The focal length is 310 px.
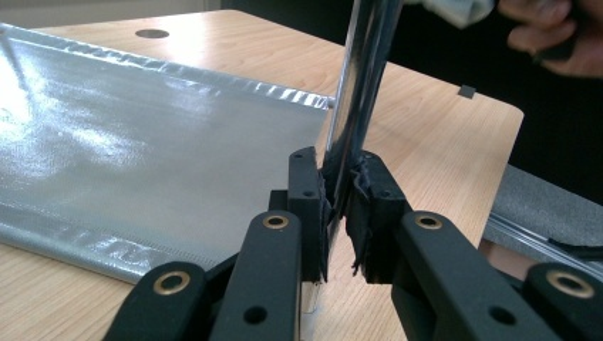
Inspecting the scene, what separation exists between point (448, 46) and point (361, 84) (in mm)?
1032

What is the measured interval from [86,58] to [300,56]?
29.2 cm

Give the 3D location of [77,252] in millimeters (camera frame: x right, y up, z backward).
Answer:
(-125, -46, -172)

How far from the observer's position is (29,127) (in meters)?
0.254

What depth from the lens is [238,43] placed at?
19.74 inches

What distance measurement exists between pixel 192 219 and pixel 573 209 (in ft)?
5.771

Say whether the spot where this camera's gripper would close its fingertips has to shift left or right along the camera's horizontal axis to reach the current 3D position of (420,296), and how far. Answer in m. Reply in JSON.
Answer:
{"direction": "right", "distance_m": 0.017}

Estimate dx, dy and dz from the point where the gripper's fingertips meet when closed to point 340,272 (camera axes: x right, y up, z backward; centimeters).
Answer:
(1.4, -5.4, -7.2)

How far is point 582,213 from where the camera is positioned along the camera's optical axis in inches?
53.68

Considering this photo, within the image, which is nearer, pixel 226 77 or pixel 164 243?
pixel 164 243

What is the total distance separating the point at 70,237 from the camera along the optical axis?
0.179 meters

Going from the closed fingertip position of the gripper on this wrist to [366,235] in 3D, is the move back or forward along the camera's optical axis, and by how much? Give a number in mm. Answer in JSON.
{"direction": "back", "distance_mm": 32}

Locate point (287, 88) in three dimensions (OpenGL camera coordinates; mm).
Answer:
(-17, 102, -383)

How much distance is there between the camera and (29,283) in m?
0.155

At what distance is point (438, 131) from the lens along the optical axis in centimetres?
35.0

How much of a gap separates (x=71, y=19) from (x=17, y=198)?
1594 millimetres

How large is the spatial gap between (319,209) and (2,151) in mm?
272

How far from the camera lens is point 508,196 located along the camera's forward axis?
1.390 m

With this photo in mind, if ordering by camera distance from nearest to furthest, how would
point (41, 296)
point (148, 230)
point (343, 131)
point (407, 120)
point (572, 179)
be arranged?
point (343, 131)
point (41, 296)
point (148, 230)
point (407, 120)
point (572, 179)

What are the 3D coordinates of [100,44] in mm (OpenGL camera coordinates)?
(-274, 172, -418)

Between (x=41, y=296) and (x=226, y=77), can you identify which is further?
(x=226, y=77)

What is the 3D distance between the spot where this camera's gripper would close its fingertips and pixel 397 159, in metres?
0.197

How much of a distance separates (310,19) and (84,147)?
109.7 centimetres

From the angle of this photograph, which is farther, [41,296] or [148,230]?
[148,230]

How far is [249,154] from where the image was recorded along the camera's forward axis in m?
0.267

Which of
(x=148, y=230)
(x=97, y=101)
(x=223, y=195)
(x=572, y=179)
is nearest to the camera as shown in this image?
(x=148, y=230)

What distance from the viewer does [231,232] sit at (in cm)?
19.8
